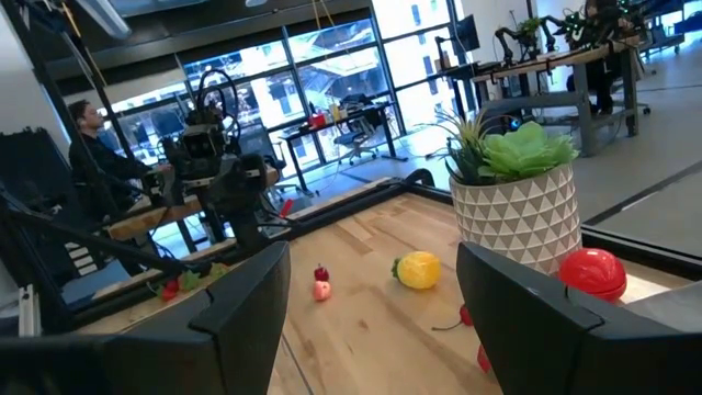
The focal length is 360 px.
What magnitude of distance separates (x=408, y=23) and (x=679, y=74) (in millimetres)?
3119

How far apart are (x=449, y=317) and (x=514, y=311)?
0.335 metres

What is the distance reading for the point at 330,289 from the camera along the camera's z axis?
0.517 m

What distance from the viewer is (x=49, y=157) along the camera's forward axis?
2.415m

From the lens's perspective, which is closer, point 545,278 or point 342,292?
point 545,278

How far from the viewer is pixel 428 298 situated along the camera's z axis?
1.408 feet

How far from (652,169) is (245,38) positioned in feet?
13.342

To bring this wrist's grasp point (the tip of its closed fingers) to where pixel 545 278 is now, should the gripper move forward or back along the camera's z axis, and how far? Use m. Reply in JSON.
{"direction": "back", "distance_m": 0.029}

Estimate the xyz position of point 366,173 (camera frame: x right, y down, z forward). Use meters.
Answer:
(0.177, -0.241, 3.813)

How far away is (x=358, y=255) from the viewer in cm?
59.8

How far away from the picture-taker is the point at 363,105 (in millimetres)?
4368

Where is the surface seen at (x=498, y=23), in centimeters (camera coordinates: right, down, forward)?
(155.0, -180.7, 370.7)

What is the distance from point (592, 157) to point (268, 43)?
357.1cm

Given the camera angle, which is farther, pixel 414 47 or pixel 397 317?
pixel 414 47

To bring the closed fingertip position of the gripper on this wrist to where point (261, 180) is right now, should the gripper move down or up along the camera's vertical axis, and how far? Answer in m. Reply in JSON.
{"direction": "up", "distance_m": 0.044}

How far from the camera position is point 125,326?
0.596 meters

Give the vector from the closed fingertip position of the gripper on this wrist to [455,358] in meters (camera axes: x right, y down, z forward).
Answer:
(0.088, 0.132, 0.223)

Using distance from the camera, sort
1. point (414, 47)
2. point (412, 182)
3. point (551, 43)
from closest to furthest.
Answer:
1. point (412, 182)
2. point (551, 43)
3. point (414, 47)

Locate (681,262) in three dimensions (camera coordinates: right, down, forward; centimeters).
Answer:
(32.2, 6.4, 34.4)

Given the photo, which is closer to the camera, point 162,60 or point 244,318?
point 244,318

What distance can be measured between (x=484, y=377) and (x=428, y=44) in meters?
4.860

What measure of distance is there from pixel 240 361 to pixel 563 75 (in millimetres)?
3960

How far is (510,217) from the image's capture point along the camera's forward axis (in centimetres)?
36.7

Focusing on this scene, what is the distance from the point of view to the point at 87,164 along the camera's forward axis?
5.258ft

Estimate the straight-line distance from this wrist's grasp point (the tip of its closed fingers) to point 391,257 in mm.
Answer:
458

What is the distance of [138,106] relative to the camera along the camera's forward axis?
12.823 feet

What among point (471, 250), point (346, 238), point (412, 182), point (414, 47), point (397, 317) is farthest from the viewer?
point (414, 47)
